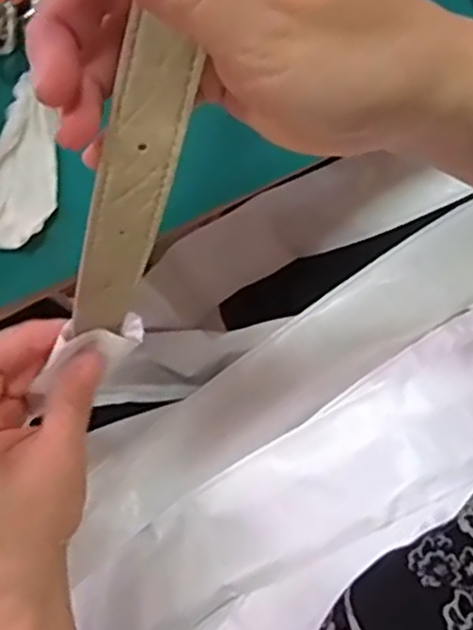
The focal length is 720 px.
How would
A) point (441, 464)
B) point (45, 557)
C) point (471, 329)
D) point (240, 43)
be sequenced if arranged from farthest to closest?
point (471, 329)
point (441, 464)
point (45, 557)
point (240, 43)

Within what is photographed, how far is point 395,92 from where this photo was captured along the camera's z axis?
0.19 m

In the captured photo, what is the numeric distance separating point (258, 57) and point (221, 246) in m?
0.39

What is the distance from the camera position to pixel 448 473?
363 mm

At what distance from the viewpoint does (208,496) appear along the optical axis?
38.8 cm

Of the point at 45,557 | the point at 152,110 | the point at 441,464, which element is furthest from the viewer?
the point at 441,464

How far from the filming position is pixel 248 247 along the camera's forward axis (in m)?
0.56

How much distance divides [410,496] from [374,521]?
0.069ft

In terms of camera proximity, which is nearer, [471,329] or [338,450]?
[338,450]

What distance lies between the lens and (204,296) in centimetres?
55.7

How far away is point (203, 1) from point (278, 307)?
77.3cm

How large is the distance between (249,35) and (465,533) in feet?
0.65

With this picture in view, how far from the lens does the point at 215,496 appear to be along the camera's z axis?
1.267ft

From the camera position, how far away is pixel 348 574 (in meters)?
0.35

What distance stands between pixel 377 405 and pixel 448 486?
48 millimetres

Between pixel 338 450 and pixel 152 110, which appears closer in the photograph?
pixel 152 110

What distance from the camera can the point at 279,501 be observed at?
0.37 metres

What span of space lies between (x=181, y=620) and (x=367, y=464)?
0.12m

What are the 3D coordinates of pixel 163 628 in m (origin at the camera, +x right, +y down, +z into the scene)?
(-0.038, 0.156, 0.382)

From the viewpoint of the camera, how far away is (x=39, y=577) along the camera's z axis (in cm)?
32.9

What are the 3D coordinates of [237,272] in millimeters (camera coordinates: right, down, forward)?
(0, -35, 563)

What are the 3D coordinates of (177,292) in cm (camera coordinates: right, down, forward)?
(-4.6, -1.8, 55.4)

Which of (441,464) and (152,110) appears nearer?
(152,110)
